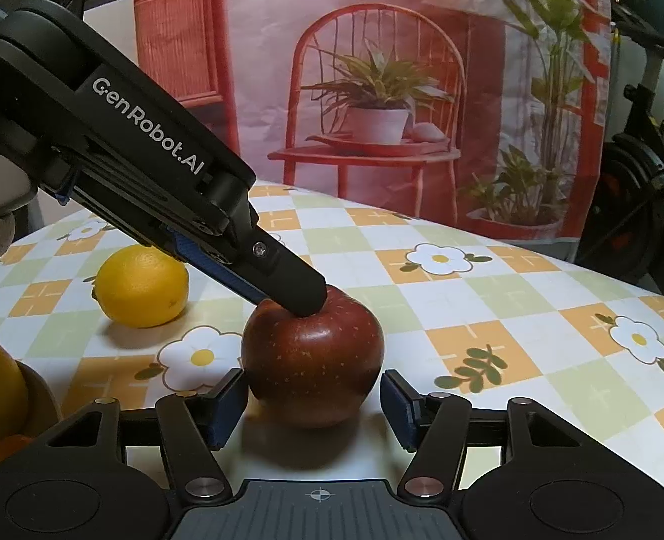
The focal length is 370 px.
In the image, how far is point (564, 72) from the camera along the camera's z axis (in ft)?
2.47

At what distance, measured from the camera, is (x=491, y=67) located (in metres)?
0.75

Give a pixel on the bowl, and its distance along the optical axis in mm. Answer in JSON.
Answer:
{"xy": [40, 398], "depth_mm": 134}

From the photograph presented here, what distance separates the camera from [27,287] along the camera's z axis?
0.27m

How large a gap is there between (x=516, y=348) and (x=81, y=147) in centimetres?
23.2

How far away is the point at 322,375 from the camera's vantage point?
0.12 m

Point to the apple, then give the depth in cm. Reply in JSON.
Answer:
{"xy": [312, 366], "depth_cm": 11.7}

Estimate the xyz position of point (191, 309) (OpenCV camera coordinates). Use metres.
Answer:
(-0.096, 0.027, 0.243)

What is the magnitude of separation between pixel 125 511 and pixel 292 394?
7.8 centimetres

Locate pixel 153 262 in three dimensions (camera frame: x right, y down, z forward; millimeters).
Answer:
(-107, -6, 207)

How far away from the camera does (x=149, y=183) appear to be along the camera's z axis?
0.08m

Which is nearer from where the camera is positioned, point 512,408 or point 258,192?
point 512,408

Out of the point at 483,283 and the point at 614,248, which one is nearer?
the point at 483,283

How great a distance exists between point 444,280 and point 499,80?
761mm

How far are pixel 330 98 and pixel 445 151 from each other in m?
0.30

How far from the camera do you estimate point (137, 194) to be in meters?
0.09

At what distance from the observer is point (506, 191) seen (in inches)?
36.21

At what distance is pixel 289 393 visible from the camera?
118mm

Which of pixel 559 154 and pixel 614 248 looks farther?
pixel 614 248
